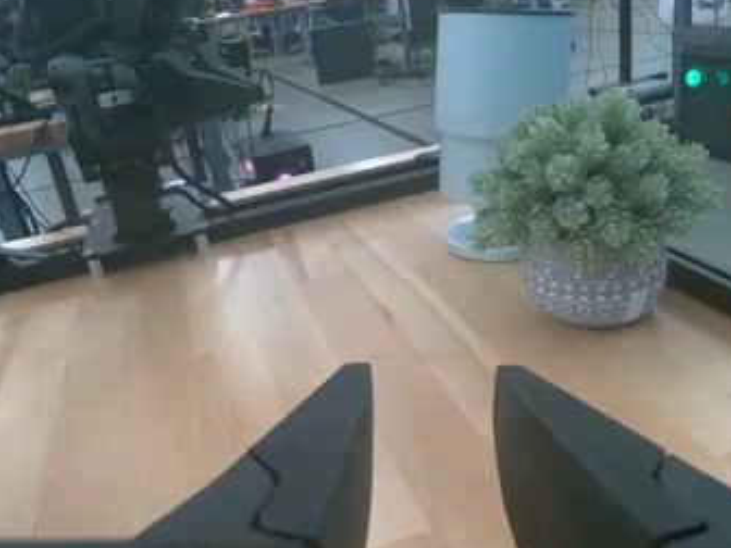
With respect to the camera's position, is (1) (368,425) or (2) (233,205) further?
(2) (233,205)

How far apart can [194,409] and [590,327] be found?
0.260 metres

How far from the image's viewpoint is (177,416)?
437mm

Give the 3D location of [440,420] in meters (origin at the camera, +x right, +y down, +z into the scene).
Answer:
(0.042, 0.082, 0.391)

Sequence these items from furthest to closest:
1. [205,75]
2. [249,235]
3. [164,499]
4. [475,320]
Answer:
[249,235] > [205,75] > [475,320] > [164,499]

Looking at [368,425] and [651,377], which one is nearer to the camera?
[368,425]

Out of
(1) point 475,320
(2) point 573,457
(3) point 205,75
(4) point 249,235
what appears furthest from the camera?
(4) point 249,235

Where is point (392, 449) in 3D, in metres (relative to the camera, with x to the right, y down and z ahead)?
(0.015, 0.093, 0.373)

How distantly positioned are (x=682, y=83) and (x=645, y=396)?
3.680 metres

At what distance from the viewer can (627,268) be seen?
16.80 inches

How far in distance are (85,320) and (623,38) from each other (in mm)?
4477

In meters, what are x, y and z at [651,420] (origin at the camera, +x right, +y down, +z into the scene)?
(0.148, 0.076, 0.360)

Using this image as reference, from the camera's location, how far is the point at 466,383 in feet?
1.378

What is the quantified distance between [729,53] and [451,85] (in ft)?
11.054

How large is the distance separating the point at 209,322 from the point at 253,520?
1.687 ft

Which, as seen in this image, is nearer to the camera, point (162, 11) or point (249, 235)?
point (162, 11)

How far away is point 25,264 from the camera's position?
0.706 meters

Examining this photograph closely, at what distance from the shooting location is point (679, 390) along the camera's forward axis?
0.382 metres

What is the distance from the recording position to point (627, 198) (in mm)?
402

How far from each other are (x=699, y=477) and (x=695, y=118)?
13.017 feet

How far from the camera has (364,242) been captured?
67.6cm

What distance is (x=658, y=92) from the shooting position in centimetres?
405.4

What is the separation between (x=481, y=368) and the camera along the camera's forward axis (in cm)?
43.2
